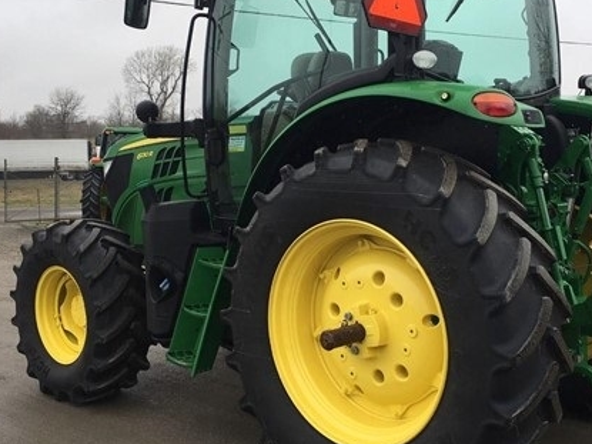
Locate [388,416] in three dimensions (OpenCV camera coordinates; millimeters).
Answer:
(393, 822, 3085)

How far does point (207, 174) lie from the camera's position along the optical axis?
4.30m

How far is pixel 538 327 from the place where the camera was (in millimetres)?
2527

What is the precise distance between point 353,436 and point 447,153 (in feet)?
4.06

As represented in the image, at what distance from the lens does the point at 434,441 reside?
2.70 meters

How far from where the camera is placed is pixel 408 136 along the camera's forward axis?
3.30m

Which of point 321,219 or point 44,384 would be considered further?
point 44,384

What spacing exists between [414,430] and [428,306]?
481 millimetres

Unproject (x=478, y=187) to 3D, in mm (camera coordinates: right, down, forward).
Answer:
(692, -130, 2740)

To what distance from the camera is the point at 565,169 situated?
360 cm

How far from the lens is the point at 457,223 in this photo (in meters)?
2.64

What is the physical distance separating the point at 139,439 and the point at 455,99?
2553mm

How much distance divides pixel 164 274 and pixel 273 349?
1160 mm

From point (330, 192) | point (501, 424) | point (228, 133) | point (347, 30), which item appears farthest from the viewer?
point (228, 133)

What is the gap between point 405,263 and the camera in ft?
9.78

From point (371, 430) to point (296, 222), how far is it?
0.93 metres

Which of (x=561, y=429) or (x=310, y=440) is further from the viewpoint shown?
(x=561, y=429)

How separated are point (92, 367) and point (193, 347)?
2.65 ft

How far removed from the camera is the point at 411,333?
9.65 feet

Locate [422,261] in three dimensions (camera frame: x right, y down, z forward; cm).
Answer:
(48, 15, 274)

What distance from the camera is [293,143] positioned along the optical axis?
3480 millimetres

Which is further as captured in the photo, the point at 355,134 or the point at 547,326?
the point at 355,134

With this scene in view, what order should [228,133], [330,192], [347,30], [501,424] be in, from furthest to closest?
[228,133], [347,30], [330,192], [501,424]
